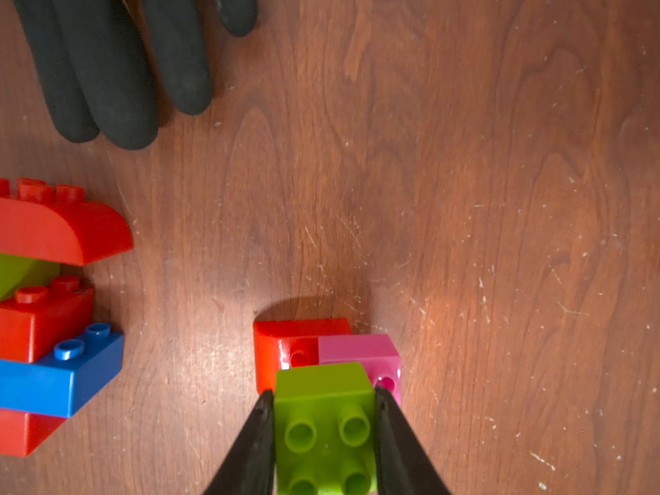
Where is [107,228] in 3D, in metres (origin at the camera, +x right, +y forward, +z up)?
(-0.098, 0.127, 0.008)

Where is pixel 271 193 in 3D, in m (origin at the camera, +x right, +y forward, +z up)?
(-0.028, 0.140, 0.025)

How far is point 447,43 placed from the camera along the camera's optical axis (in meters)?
0.14

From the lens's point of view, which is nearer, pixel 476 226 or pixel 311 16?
pixel 311 16

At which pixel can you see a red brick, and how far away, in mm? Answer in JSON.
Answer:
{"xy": [287, 346], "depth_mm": 132}

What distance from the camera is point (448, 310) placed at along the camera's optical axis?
0.517ft

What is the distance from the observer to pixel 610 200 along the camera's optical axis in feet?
0.52

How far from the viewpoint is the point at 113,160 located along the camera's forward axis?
0.13 meters

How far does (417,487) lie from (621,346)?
0.604ft

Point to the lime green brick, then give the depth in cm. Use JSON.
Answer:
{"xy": [322, 435], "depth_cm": 8.4}

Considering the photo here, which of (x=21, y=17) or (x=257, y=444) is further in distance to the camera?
(x=21, y=17)

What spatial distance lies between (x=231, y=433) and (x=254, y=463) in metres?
0.11

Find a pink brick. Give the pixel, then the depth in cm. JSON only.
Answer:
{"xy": [358, 351], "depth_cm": 12.3}

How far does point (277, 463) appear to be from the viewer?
6.8 cm

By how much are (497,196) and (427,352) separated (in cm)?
8.6

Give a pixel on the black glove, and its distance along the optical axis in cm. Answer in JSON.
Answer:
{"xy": [107, 68], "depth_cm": 10.8}

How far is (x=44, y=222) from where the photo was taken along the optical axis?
4.36 inches

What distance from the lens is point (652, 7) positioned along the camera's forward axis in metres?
0.14

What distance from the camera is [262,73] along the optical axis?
132 millimetres

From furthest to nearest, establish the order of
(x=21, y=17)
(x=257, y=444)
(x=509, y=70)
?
(x=509, y=70)
(x=21, y=17)
(x=257, y=444)

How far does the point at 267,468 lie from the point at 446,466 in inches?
5.95
